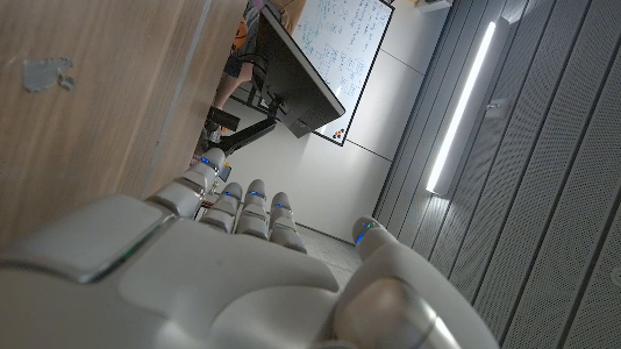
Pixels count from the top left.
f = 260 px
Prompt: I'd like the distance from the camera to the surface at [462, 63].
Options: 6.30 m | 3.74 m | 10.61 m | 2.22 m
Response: 2.22 m

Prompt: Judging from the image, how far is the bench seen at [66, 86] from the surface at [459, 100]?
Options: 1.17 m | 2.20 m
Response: 2.20 m

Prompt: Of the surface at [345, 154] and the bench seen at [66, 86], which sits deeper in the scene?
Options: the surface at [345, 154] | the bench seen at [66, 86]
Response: the surface at [345, 154]

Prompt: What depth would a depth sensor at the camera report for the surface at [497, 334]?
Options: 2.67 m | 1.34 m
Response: 1.34 m

